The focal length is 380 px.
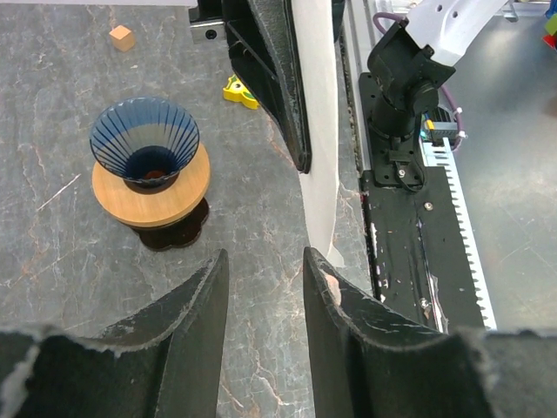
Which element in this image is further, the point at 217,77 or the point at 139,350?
the point at 217,77

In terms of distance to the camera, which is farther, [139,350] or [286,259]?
[286,259]

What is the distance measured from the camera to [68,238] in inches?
17.62

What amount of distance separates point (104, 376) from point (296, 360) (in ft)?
1.264

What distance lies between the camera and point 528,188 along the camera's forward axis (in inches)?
20.09

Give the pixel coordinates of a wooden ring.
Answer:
(156, 196)

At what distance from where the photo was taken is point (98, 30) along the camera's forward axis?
2.004ft

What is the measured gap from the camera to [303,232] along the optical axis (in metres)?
0.467

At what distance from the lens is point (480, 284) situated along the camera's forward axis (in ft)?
1.462

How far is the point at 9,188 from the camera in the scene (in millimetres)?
473

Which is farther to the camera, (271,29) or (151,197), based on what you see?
(151,197)

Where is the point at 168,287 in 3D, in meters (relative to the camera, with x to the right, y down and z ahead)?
(-0.126, 0.090, 0.427)

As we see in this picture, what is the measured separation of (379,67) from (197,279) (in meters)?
0.405

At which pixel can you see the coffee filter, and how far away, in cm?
(319,131), 14.5 cm

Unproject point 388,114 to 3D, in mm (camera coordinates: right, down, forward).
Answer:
(142, -122, 490)

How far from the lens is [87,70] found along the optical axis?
22.48 inches

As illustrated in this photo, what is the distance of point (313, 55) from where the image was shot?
0.137 metres

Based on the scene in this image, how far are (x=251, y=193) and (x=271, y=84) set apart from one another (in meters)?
0.313

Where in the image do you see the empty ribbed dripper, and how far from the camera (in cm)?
(144, 139), 38.1 cm

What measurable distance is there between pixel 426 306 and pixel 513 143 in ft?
0.943
